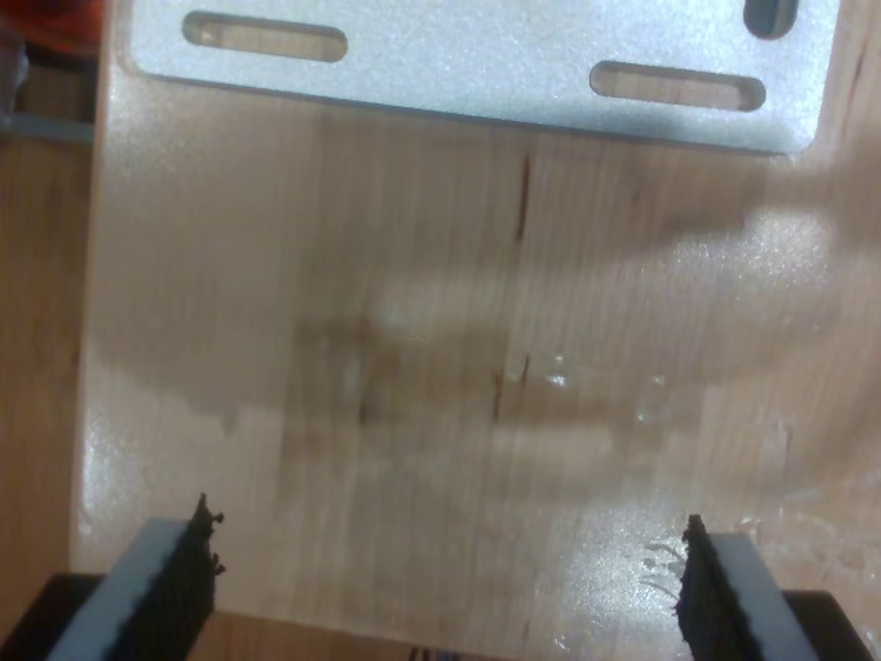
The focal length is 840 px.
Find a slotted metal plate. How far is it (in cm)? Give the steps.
Location: (482, 70)
Edges: (167, 77), (826, 77)
Apparent size = 826 - 167 = 659 px
True size: about 12.6 cm
Distance from the camera = focal length * true size / apparent size = 840 * 12.6 / 659 = 16.1 cm
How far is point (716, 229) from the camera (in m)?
0.16
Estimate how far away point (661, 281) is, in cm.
16.7
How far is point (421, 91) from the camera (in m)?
0.16
